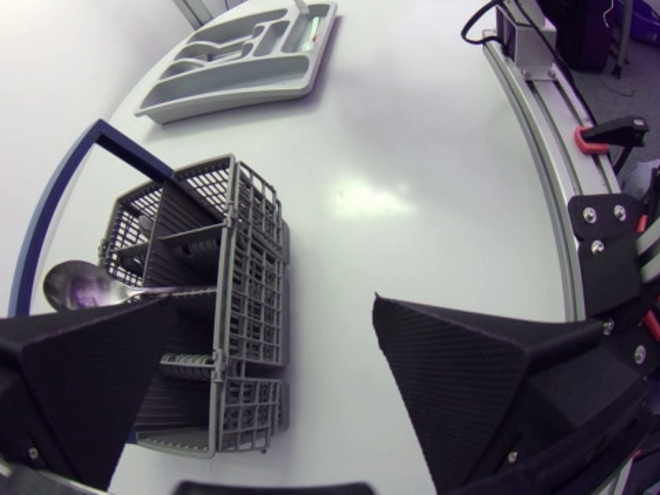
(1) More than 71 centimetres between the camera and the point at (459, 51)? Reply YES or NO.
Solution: NO
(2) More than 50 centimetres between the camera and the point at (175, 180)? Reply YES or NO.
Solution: NO
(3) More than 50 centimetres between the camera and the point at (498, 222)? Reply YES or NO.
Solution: NO
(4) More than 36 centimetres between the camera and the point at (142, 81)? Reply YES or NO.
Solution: YES
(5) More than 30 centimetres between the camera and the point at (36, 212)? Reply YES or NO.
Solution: NO
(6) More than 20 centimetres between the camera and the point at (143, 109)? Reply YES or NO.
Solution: YES
